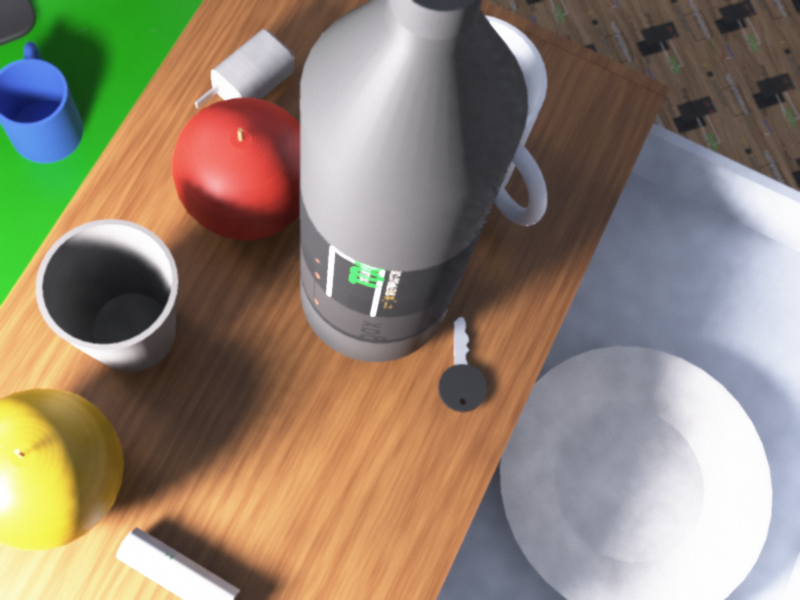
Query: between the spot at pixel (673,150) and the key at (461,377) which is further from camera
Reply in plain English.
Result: the spot at pixel (673,150)
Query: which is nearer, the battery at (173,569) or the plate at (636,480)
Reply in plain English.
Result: The battery is nearer.
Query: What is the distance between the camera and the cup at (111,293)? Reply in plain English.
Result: Close to 0.597 m.
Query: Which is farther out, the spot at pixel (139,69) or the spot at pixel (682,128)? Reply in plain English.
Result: Looks like the spot at pixel (682,128).
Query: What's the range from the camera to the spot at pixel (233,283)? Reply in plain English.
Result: 0.617 m.
